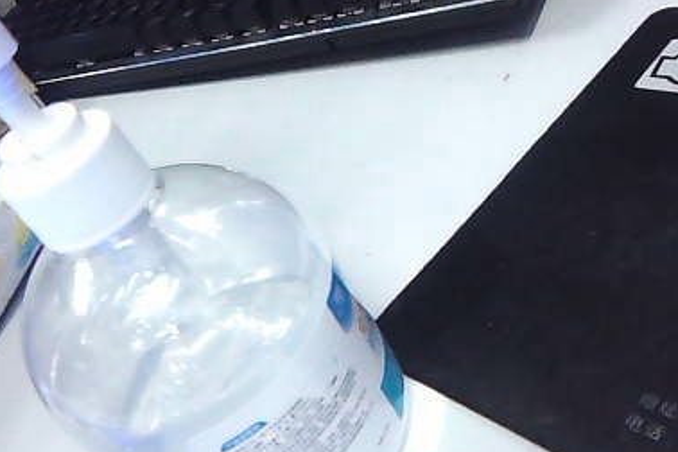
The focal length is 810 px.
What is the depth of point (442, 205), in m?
0.322
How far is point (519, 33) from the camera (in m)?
0.395
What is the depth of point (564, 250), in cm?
27.8
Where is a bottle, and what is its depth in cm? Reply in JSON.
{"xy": [199, 345], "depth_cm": 19.1}
